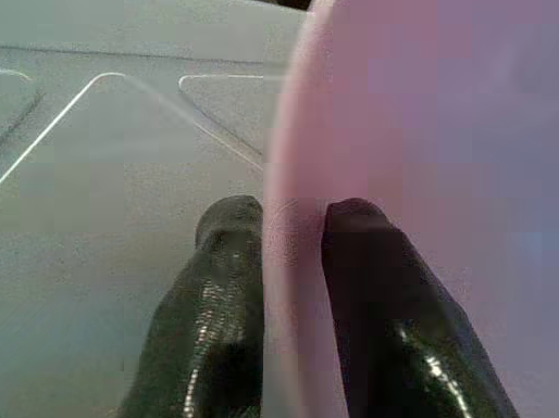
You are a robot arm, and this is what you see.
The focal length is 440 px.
Along the camera's viewing axis, pixel <253, 285> is 6.6 cm out.
Pixel <211, 263> sits 6.7 cm from the camera.
The scene depth at pixel <487, 375> is 6.2 cm.
Of the pair pixel <226, 309> and pixel <327, 200>, the one farther out is pixel <327, 200>.
In this image, the depth of pixel <228, 299> is roughly 6.2 cm.
Pixel <211, 263> lies at a distance from pixel <488, 381> of about 4.3 cm.
Relative to the camera, pixel <488, 381> sits at a depth of 6.2 cm.
